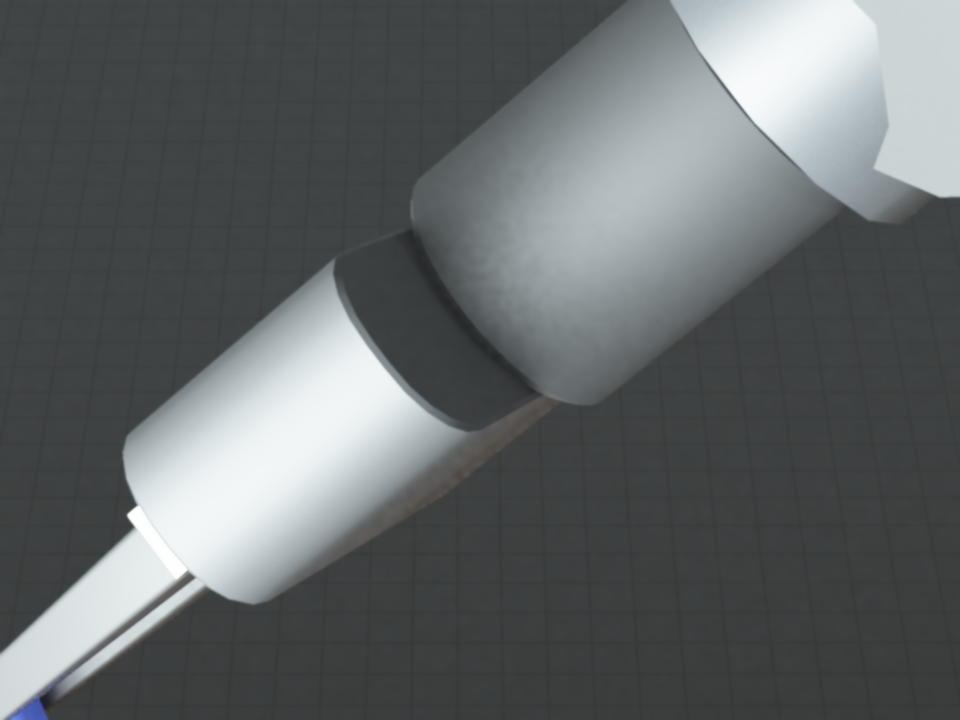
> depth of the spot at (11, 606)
Approximately 2.62 meters
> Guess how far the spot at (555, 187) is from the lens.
Approximately 0.60 meters
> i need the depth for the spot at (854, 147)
Approximately 0.57 meters
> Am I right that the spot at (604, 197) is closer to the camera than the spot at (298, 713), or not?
Yes
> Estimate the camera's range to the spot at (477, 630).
Approximately 2.60 meters
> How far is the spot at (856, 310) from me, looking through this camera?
Approximately 2.94 meters
